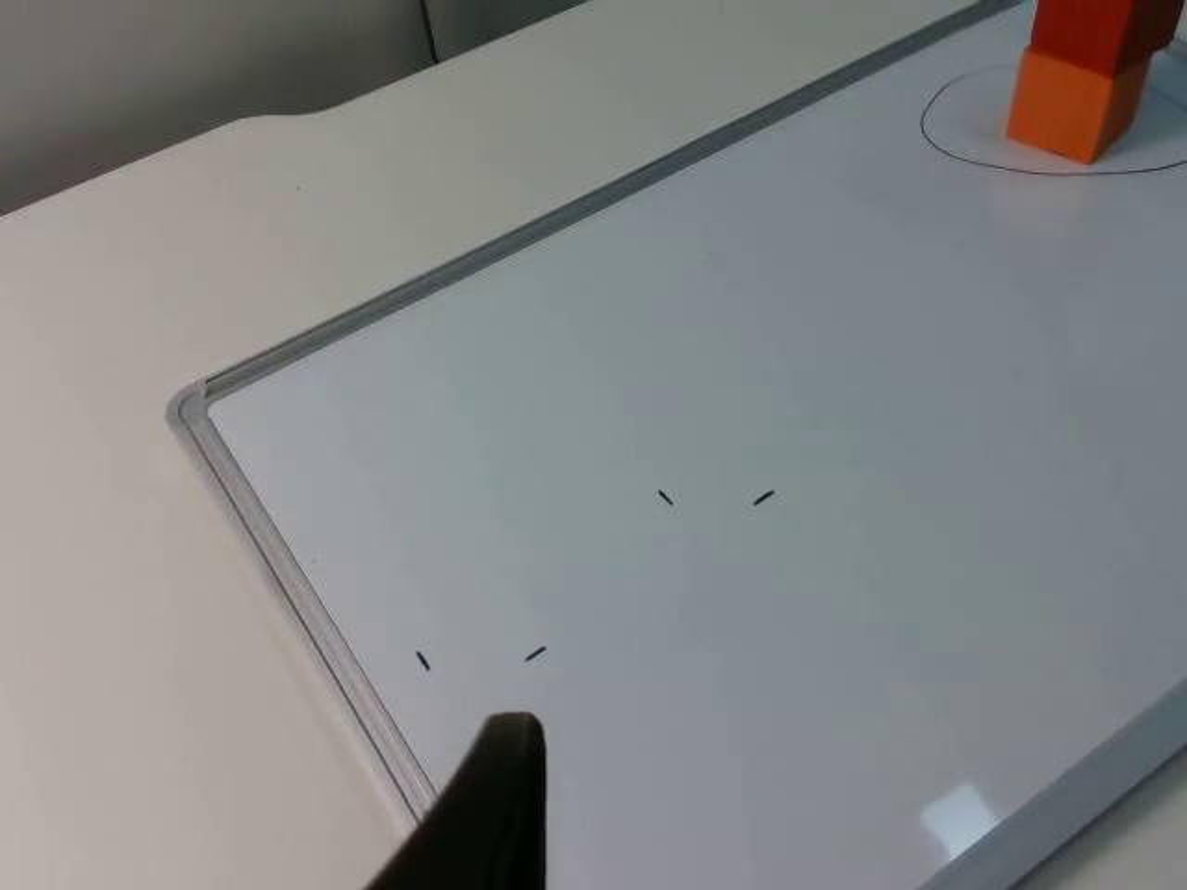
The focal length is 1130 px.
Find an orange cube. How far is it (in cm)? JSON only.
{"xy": [1069, 112], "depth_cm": 58.9}
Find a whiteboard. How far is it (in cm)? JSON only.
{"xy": [768, 471], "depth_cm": 49.1}
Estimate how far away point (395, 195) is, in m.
0.663
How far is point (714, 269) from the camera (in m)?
0.582
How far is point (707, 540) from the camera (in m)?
0.471
